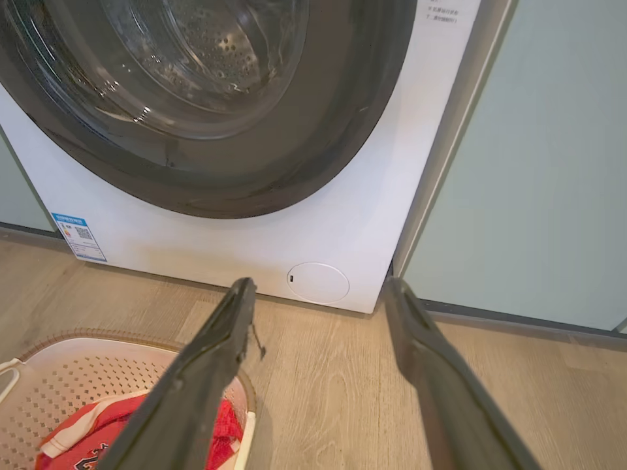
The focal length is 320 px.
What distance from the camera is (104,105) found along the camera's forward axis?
1.306 ft

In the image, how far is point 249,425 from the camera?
0.334 m

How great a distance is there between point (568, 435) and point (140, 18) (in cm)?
84.5

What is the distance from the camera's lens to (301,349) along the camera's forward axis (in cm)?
56.8

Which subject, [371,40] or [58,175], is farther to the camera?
[58,175]

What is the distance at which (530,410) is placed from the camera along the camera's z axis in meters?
0.525

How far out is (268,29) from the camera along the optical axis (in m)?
0.338

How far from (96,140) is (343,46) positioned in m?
0.330

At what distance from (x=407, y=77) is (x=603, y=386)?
0.662 m

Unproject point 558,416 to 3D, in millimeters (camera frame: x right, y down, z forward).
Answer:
(409, 303, 519)

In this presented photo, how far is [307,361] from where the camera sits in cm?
55.2

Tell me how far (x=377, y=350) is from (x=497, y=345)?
244mm

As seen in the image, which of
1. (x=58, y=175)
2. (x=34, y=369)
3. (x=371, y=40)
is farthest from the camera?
(x=58, y=175)

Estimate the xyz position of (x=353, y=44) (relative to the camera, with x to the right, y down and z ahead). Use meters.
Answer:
(0.036, -0.176, 0.294)

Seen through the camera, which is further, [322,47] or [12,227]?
[12,227]

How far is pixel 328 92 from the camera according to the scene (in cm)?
32.7

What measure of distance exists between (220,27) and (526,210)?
17.65 inches

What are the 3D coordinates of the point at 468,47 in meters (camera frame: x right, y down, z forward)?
(0.158, -0.192, 0.320)

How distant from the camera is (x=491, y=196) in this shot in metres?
0.427

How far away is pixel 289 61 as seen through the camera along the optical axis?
339mm

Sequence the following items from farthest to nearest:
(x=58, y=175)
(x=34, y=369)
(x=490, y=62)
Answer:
(x=58, y=175) > (x=34, y=369) > (x=490, y=62)

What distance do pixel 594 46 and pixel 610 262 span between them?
0.335m

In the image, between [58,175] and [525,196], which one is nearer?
[525,196]
